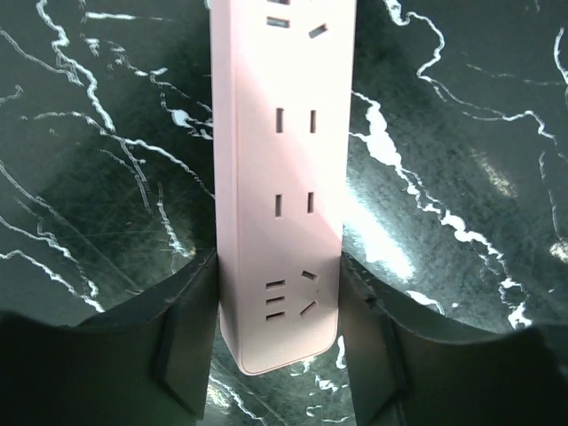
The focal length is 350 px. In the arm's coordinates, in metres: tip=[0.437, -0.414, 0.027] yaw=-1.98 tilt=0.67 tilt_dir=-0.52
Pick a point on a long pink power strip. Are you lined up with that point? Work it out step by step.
Long pink power strip: pixel (282, 52)
Spot straight below the gripper: (280, 261)
Offset right in the picture: about -0.002 m
Offset up in the picture: about 0.078 m
Picture right, in the arm's axes = (cos(yaw), sin(yaw)) = (cos(-1.98), sin(-1.98)) = (-0.398, -0.917)
Picture up, in the arm's axes = (-sin(yaw), cos(yaw)) = (0.917, -0.398)
Move = offset right * picture right + offset up * picture up = -0.002 * (-0.398, -0.917) + 0.078 * (0.917, -0.398) = (0.072, -0.029) m
Target = tip + move = (0.437, -0.414) + (0.072, -0.029) = (0.509, -0.443) m
Length of the move = sqrt(0.072^2 + (-0.029)^2) = 0.078 m
Lined up (within 0.02 m)? 0.078 >= 0.02, so no
